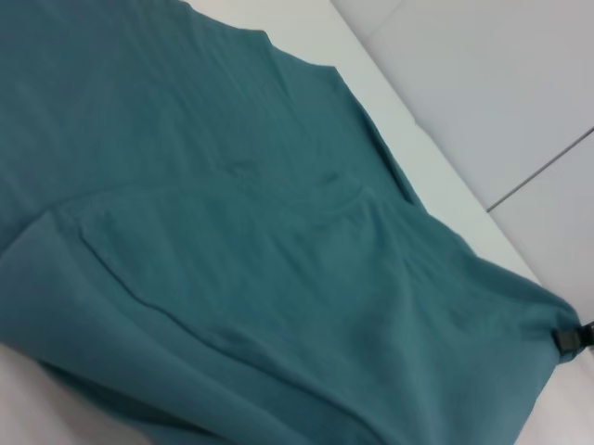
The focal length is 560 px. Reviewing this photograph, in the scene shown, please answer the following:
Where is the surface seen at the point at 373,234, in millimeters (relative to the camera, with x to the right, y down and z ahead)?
(74, 7, 502)

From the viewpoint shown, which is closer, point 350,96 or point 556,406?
point 556,406

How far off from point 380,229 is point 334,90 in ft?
0.832

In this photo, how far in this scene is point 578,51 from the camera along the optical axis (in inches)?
32.64

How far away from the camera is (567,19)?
2.752 ft

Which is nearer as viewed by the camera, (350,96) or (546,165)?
(350,96)

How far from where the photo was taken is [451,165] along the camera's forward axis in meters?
0.933

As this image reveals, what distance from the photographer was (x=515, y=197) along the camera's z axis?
876 millimetres

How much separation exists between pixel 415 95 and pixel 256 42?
45.1 centimetres

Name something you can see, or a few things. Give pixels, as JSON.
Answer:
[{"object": "shirt", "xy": [260, 269]}]

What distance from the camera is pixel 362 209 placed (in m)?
0.520

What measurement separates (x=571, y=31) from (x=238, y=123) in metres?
0.622

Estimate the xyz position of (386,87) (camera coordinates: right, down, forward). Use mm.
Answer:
(162, -235, 963)

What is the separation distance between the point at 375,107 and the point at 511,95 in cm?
23.3

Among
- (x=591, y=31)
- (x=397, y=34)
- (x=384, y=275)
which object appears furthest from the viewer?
(x=397, y=34)

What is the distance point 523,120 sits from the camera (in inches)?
34.31

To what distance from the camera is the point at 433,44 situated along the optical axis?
0.963 meters

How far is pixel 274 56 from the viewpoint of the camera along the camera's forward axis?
2.028 ft
